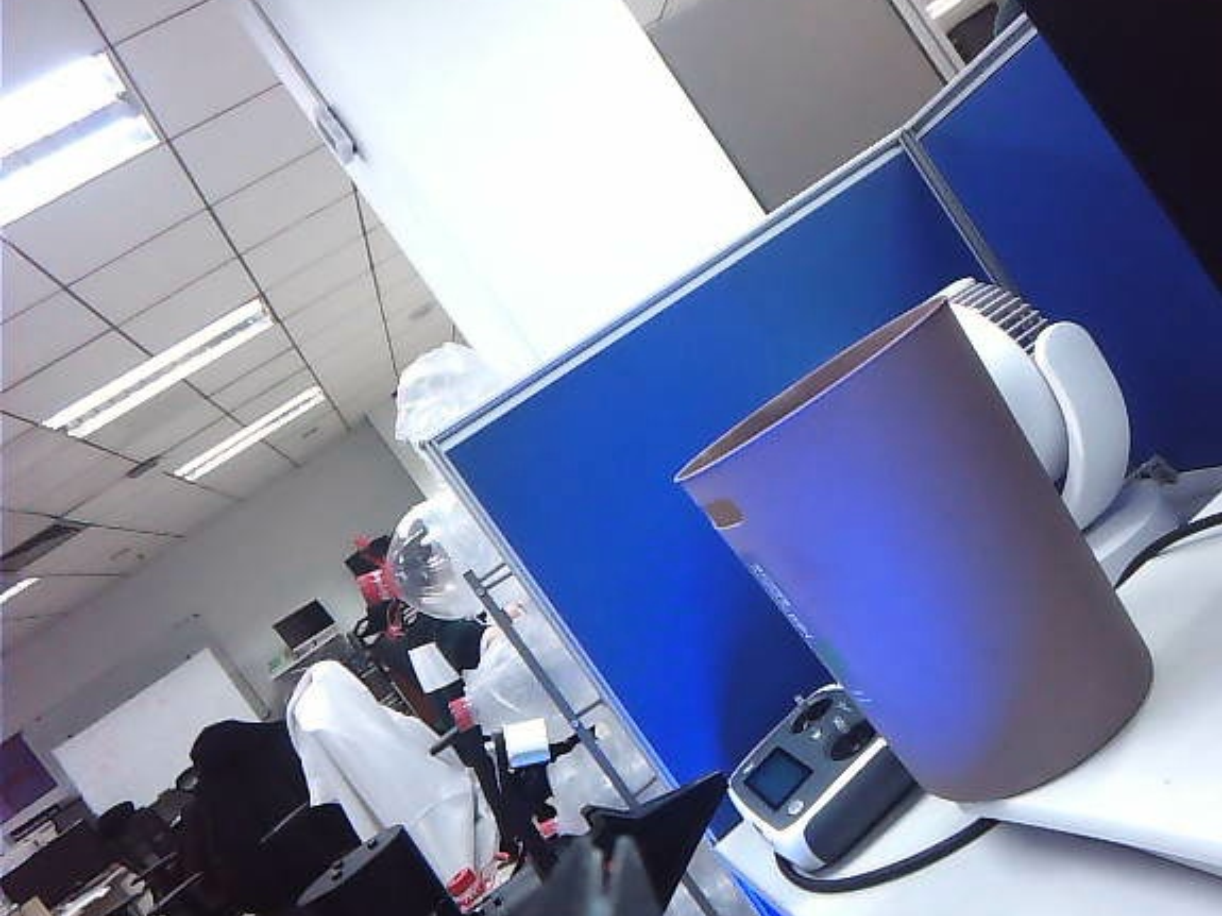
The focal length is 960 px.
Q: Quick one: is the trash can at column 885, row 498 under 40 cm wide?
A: Yes
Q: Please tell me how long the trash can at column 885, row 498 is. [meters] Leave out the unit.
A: 0.298
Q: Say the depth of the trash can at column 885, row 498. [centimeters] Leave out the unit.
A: 51.3
